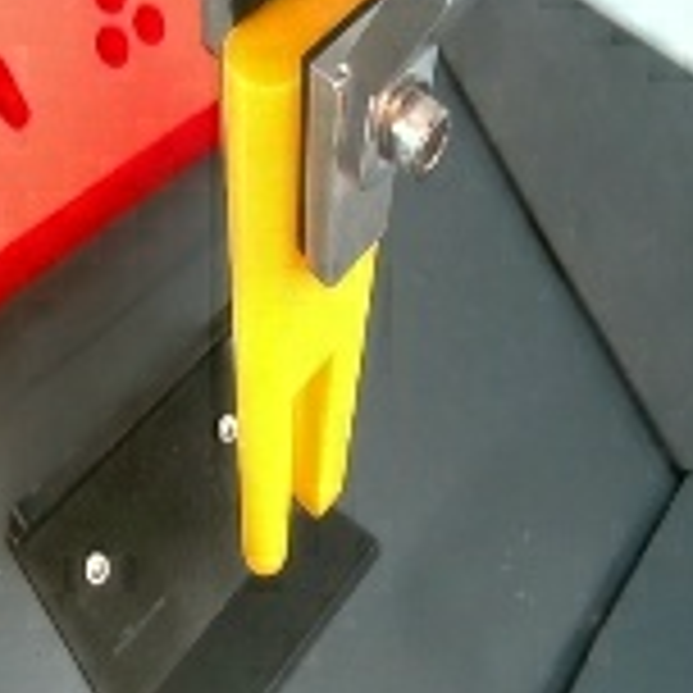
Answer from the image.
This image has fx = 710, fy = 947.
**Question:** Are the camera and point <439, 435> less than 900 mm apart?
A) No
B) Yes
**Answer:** B

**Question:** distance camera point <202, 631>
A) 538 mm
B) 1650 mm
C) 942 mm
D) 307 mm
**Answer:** D

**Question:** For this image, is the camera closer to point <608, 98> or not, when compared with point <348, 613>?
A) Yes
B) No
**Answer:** B

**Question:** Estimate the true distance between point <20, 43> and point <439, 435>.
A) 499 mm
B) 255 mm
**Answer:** B

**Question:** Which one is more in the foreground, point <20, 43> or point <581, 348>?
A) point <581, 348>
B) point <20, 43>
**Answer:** B

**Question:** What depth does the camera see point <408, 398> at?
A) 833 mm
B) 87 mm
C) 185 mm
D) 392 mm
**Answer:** D

